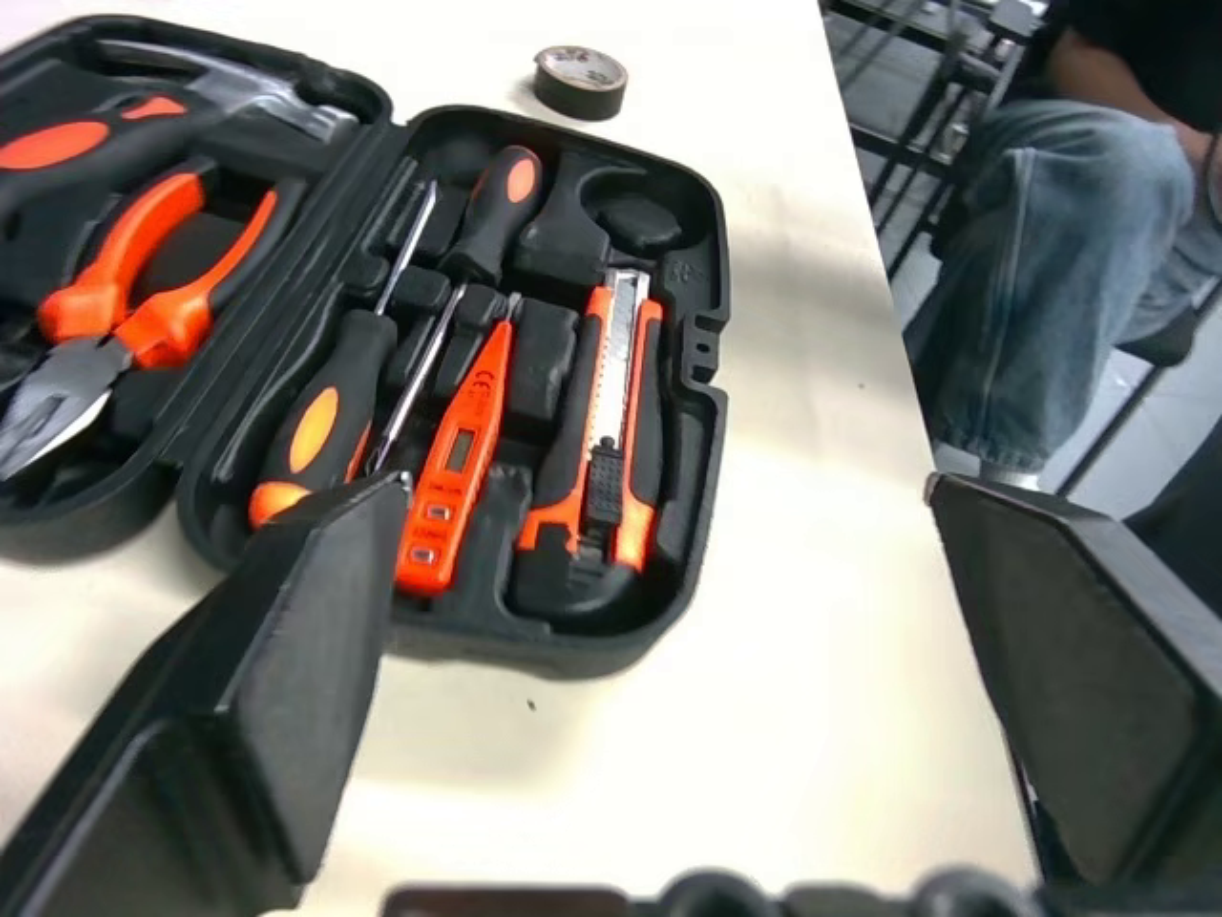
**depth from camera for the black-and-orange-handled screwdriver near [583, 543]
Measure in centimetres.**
About 21.6 centimetres from the camera.

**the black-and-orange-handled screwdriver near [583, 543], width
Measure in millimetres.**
33 millimetres wide.

